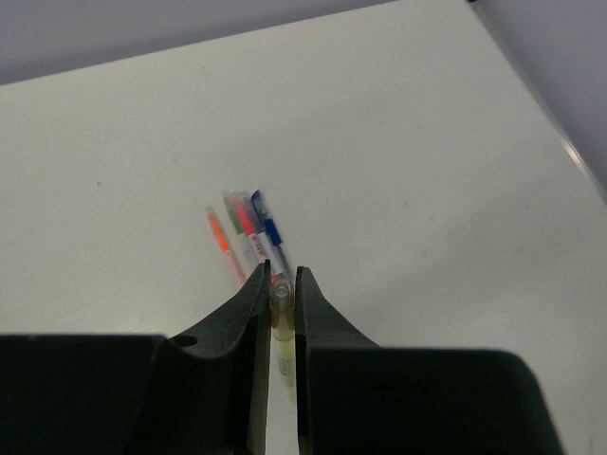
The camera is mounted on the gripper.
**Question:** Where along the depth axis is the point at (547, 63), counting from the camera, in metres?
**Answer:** 0.582

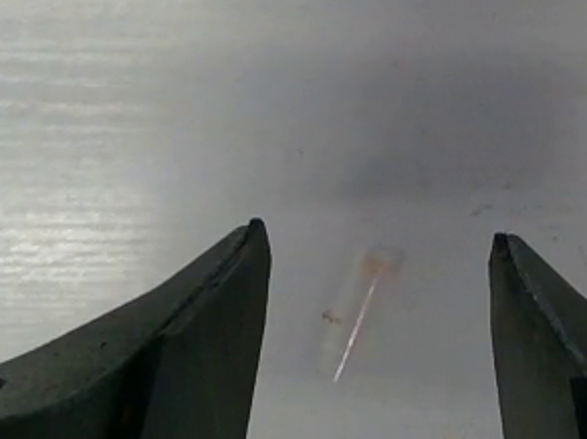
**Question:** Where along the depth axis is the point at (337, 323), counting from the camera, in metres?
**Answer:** 0.216

